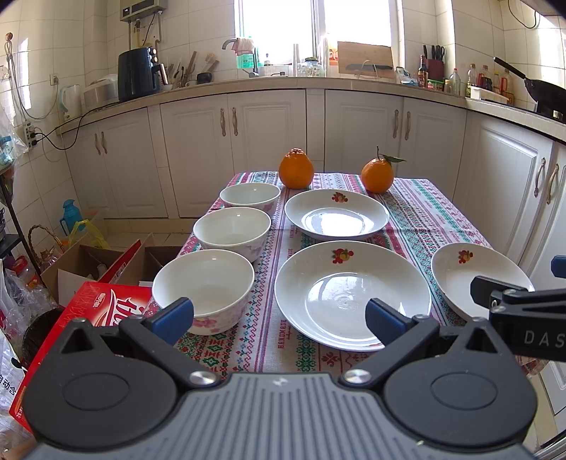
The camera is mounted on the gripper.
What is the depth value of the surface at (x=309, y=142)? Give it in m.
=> 1.208 m
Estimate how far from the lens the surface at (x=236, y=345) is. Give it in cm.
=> 25.6 cm
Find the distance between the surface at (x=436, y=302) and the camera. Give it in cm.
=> 29.3 cm
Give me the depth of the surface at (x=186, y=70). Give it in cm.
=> 140.7 cm
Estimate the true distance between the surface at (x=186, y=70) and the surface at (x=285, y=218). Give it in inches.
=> 60.7 in
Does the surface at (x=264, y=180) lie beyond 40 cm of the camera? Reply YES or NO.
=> YES
